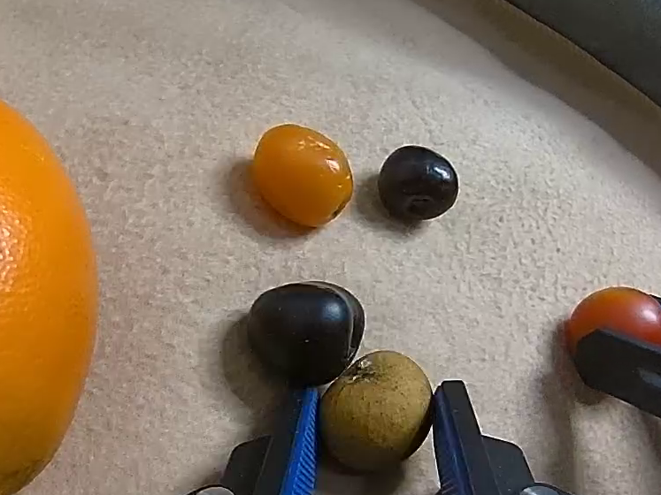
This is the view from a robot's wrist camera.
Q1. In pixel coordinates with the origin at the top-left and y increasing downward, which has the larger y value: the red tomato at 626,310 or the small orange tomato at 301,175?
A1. the red tomato

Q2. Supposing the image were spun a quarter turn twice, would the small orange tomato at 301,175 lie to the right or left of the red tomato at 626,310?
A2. right

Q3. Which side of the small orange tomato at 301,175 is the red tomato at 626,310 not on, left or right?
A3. left

